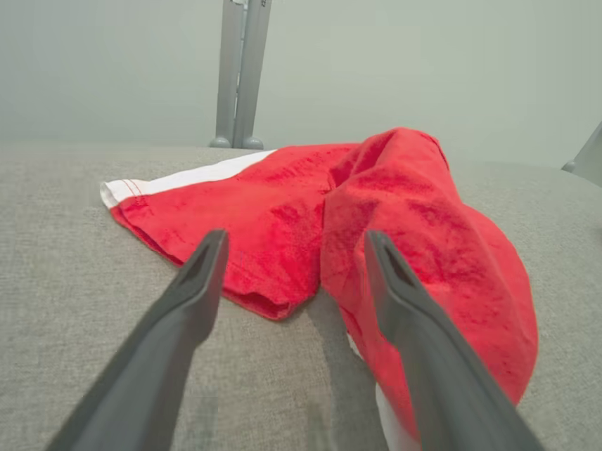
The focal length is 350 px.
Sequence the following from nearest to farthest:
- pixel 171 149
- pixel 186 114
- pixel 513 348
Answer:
pixel 513 348, pixel 171 149, pixel 186 114

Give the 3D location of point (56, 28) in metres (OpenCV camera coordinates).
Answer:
(-0.352, -0.286, 0.462)

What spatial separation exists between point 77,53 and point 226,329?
0.54m

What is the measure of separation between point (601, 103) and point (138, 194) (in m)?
1.17

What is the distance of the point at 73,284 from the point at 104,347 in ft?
0.15

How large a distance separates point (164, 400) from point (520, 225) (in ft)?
1.21

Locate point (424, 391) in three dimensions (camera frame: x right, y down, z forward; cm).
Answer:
(2.5, 3.3, 6.9)

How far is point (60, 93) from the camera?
0.52 m

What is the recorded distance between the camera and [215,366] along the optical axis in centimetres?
16.0

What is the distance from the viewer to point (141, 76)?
0.54 meters

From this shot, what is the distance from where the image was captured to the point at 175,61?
21.38 inches

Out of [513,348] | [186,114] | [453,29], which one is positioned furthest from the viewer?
[453,29]

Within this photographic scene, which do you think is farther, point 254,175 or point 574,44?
point 574,44

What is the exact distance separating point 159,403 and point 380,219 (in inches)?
4.17

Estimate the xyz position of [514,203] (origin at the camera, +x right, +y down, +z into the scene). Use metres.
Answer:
(0.235, -0.025, 0.385)

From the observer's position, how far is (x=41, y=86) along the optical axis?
502 millimetres

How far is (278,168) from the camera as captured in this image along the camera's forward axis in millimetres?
285

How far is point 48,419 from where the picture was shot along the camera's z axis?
0.13 m

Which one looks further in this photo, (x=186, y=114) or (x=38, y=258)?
(x=186, y=114)

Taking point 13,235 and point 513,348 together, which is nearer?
point 513,348

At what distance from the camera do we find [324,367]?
172 millimetres

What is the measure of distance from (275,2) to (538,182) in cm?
47.7

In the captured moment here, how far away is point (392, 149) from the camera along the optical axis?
0.17 meters
